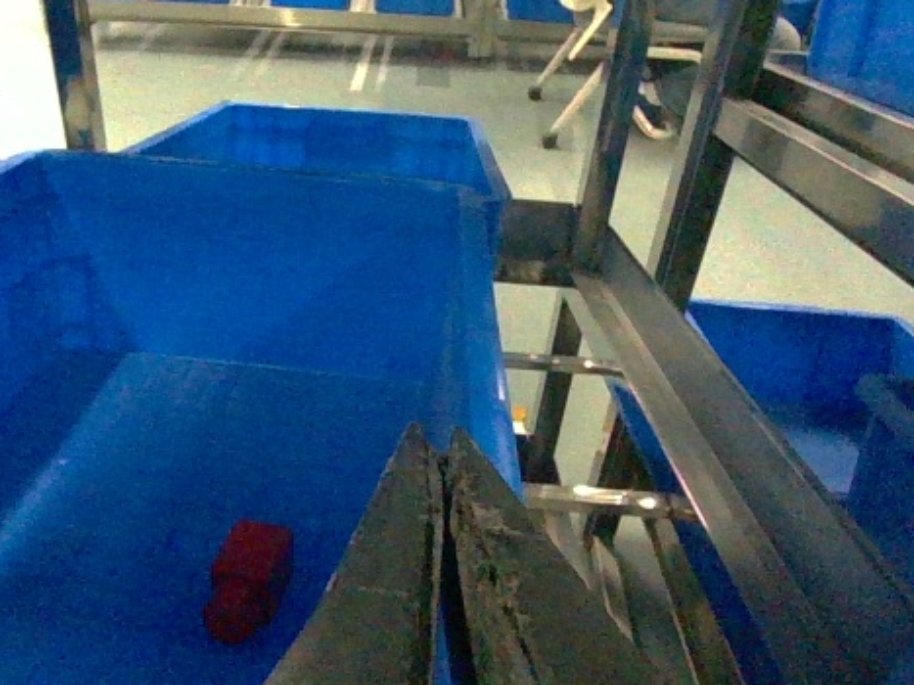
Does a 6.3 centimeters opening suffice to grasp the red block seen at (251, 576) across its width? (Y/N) Y.
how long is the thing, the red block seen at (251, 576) About 0.06 meters.
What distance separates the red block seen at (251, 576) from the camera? About 0.39 meters.
